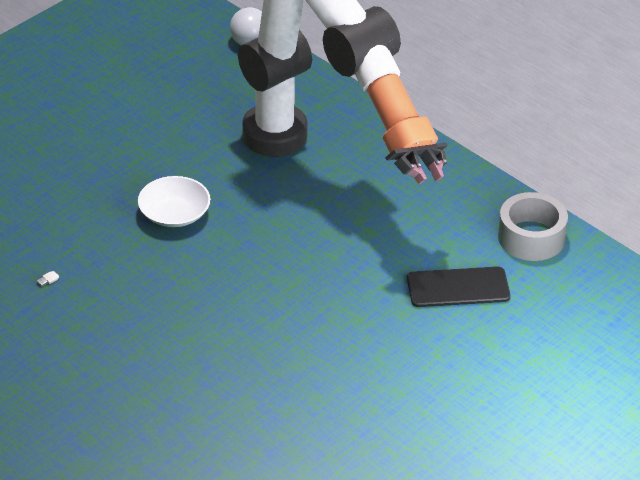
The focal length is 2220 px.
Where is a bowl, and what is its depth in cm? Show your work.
Position in the image: (174, 201)
Edges: (138, 201), (209, 201)
Size in the image = 209 - 138 = 71 px
Physical size ≈ 10.9 cm
Depth = focal length · physical size / size in the image = 2220 · 10.9 / 71 = 340.8 cm
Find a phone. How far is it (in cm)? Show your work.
Position in the image: (458, 286)
Edges: (409, 289), (507, 283)
Size in the image = √((507 - 409)² + (289 - 283)²) = 98 px
Physical size ≈ 14.8 cm
Depth = focal length · physical size / size in the image = 2220 · 14.8 / 98 = 335.3 cm
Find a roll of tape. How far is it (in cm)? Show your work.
Position in the image: (532, 240)
Edges: (499, 222), (565, 230)
Size in the image = √((565 - 499)² + (230 - 222)²) = 66 px
Physical size ≈ 10.0 cm
Depth = focal length · physical size / size in the image = 2220 · 10.0 / 66 = 336.4 cm
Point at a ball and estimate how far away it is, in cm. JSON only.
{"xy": [245, 25], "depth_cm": 368.4}
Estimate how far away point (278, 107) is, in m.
3.48
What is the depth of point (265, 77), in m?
3.41
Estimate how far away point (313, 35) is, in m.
5.22
